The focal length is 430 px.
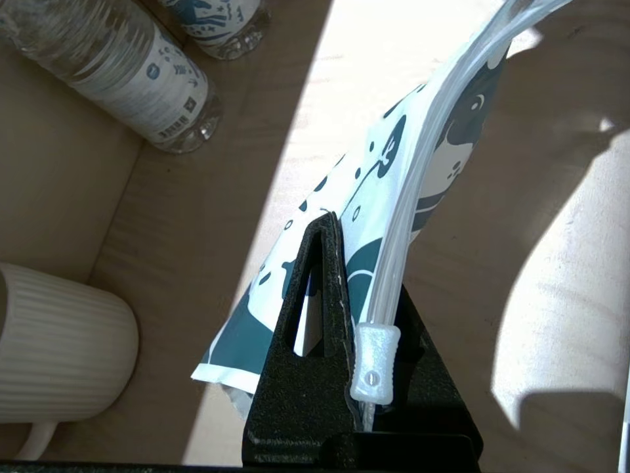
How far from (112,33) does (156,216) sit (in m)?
0.132

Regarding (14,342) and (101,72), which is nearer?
(14,342)

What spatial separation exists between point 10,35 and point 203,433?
0.819 ft

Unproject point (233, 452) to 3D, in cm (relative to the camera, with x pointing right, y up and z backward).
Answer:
(-4.5, -12.1, -23.7)

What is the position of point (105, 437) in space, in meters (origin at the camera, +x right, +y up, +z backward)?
(-0.138, -0.133, -0.276)

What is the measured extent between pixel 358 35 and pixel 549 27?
0.120 metres

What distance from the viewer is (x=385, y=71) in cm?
28.3

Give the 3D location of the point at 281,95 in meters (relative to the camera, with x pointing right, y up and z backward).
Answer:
(-0.024, 0.104, -0.316)

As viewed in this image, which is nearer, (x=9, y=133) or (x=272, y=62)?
(x=9, y=133)

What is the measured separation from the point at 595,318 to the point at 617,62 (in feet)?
0.445

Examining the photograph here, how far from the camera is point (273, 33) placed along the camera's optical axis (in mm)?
343

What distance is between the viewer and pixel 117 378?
272 millimetres

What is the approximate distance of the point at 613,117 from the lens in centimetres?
21.9

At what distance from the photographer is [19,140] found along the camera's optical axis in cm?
28.0

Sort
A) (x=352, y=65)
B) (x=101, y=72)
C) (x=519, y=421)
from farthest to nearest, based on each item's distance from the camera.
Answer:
(x=352, y=65) → (x=101, y=72) → (x=519, y=421)

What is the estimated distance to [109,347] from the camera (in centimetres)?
26.7

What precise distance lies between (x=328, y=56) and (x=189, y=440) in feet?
0.889

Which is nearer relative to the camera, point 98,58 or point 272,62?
point 98,58

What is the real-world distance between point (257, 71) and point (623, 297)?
281mm

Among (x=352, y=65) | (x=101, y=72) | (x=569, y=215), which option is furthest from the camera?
(x=352, y=65)

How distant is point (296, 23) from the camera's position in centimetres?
33.6

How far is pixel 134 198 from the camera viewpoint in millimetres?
349

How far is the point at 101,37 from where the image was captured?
0.802 ft
